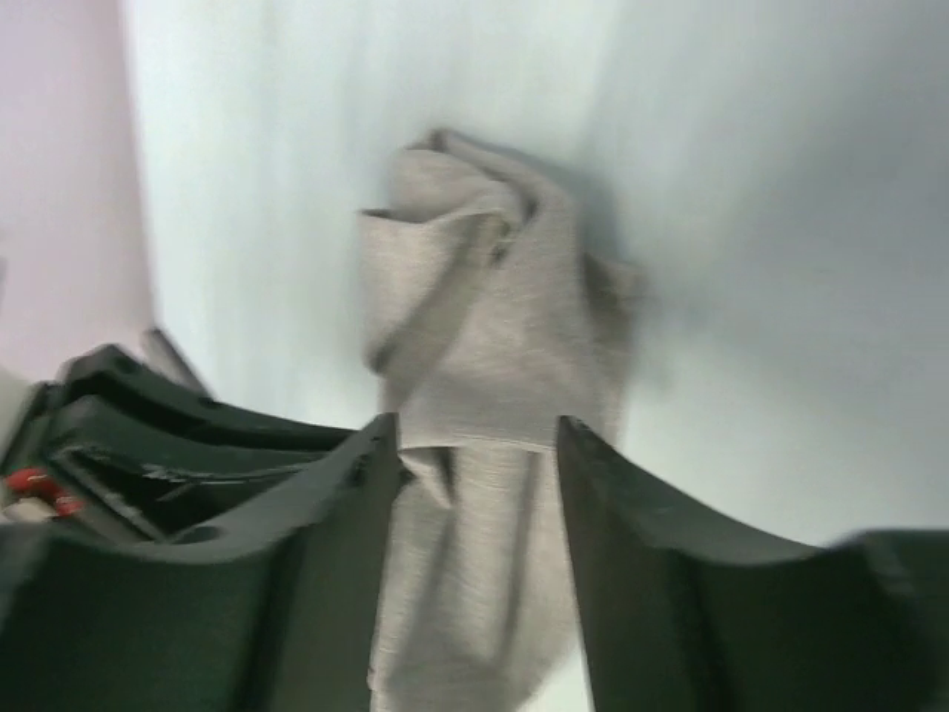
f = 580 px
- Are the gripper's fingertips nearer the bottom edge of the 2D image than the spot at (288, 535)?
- No.
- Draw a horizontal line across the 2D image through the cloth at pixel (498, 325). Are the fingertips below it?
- Yes.
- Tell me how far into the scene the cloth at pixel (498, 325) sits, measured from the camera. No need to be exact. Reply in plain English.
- 19 cm or so.
